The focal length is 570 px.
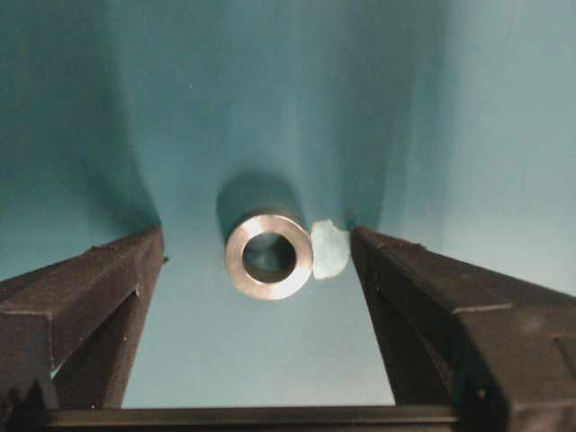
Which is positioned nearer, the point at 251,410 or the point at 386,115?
the point at 251,410

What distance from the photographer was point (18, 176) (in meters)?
0.151

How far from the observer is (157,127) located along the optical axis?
149 mm

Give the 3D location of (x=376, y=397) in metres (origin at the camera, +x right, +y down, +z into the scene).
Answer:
(0.030, 0.055, 0.171)

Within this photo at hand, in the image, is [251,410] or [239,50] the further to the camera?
[239,50]

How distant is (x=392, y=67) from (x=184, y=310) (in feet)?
0.285

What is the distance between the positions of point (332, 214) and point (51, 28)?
0.086 m

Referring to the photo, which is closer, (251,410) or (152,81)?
(251,410)

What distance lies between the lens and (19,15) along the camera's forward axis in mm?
140

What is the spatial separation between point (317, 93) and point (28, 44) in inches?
2.90

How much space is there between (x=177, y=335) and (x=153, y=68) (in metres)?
0.074

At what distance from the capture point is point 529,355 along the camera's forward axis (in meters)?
0.076

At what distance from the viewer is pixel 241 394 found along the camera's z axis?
16.8 centimetres

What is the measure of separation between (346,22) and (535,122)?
0.185 feet

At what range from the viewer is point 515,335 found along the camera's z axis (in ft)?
0.262

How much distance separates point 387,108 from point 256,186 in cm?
4.0

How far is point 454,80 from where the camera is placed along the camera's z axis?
0.480 feet

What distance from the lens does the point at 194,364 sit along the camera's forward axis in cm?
16.6

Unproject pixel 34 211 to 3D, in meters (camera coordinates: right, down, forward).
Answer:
(-0.065, 0.000, 0.154)

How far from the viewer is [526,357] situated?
0.248 ft

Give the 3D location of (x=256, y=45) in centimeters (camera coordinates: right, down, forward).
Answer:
(-0.5, -4.2, 14.4)
